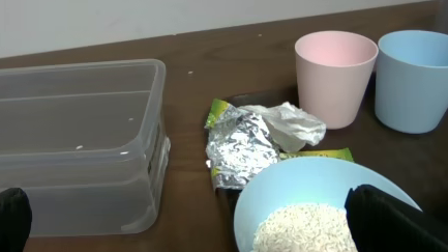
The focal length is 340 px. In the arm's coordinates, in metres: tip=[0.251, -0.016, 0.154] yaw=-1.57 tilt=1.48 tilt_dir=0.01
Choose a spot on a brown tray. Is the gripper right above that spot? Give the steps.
Brown tray: at (437, 162)
Going straight down, the gripper lands: below the picture
Error right in the picture: about 0.211 m
Error up in the picture: about 0.159 m
Picture right, in the arm's axes = (cos(yaw), sin(yaw)) = (cos(-1.57), sin(-1.57)) = (0.001, -1.000)
Picture up, in the arm's axes = (-sin(yaw), cos(yaw)) = (1.000, 0.001)
Move = error right * picture right + error up * picture up = 0.211 * (0.001, -1.000) + 0.159 * (1.000, 0.001) = (0.159, -0.211) m
New position = tip + move = (0.251, -0.016) + (0.159, -0.211) = (0.410, -0.227) m
Length of the move = sqrt(0.159^2 + (-0.211)^2) = 0.264 m
Lined up (within 0.02 m)? 0.264 >= 0.02, so no
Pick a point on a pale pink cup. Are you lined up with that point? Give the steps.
Pale pink cup: at (335, 54)
Going straight down, the gripper lands: below the picture
Error right in the picture: about 0.147 m
Error up in the picture: about 0.259 m
Picture right, in the arm's axes = (cos(yaw), sin(yaw)) = (cos(-1.57), sin(-1.57)) = (0.001, -1.000)
Picture up, in the arm's axes = (-sin(yaw), cos(yaw)) = (1.000, 0.001)
Move = error right * picture right + error up * picture up = 0.147 * (0.001, -1.000) + 0.259 * (1.000, 0.001) = (0.259, -0.147) m
New position = tip + move = (0.251, -0.016) + (0.259, -0.147) = (0.510, -0.163) m
Length of the move = sqrt(0.259^2 + (-0.147)^2) = 0.298 m
Lined up (within 0.02 m)? 0.298 >= 0.02, so no
